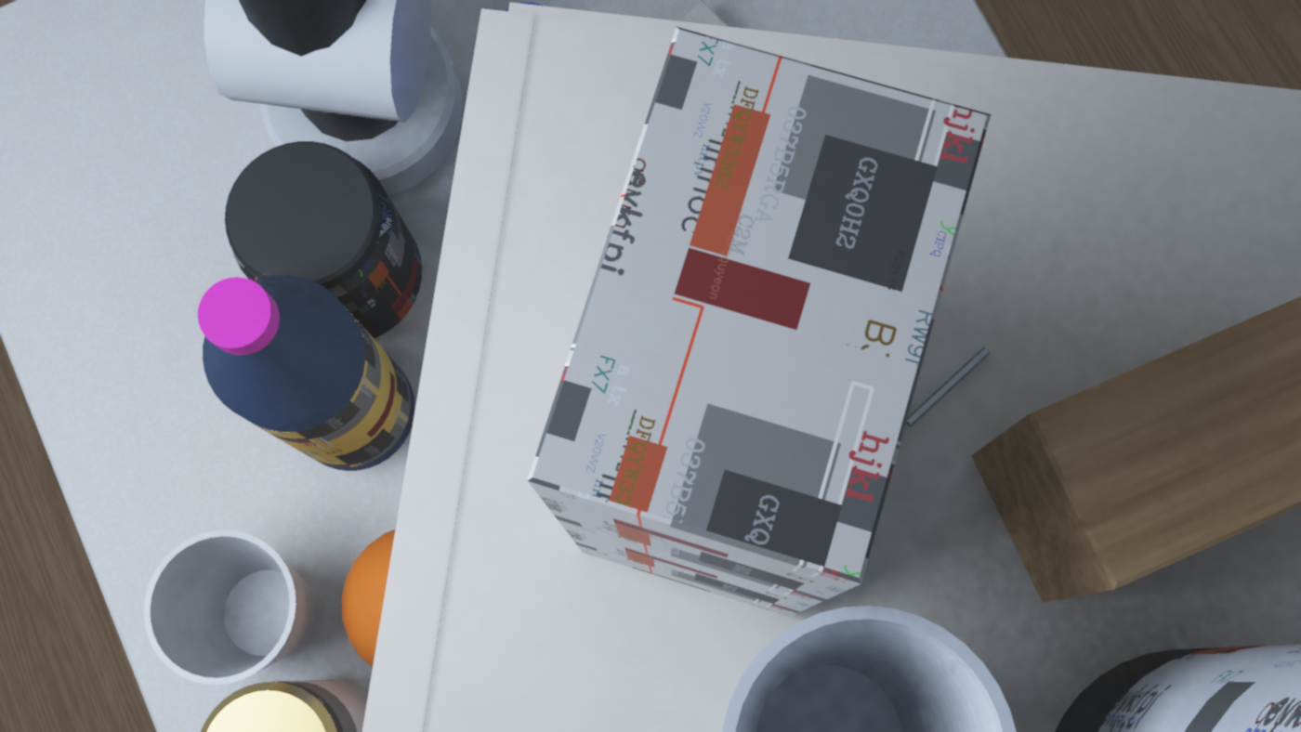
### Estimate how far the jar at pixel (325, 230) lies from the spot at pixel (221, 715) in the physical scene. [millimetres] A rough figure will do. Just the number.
233

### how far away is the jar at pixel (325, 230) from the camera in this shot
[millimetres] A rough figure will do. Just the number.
693

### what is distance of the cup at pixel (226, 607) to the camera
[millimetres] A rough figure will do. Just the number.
766

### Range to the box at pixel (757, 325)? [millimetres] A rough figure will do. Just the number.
264

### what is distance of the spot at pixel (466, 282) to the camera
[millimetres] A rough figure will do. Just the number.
436

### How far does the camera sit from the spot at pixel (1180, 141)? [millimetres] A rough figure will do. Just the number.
443

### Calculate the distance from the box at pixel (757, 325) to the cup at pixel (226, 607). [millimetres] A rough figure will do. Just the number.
578

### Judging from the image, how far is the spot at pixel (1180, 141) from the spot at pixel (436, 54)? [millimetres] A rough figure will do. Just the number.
469

